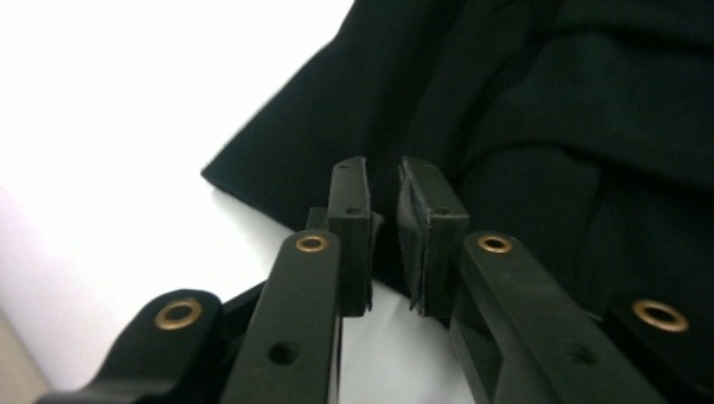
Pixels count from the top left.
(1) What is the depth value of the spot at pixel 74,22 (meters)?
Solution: Approximately 0.233 meters.
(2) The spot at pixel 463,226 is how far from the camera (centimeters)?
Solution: Approximately 8.2 centimeters.
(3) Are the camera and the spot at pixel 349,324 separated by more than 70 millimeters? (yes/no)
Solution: Yes.
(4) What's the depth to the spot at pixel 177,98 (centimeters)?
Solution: Approximately 18.7 centimeters.
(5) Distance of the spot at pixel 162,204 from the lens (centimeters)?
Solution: Approximately 15.5 centimeters.
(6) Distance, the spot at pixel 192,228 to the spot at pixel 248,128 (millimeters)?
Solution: Approximately 50 millimeters.
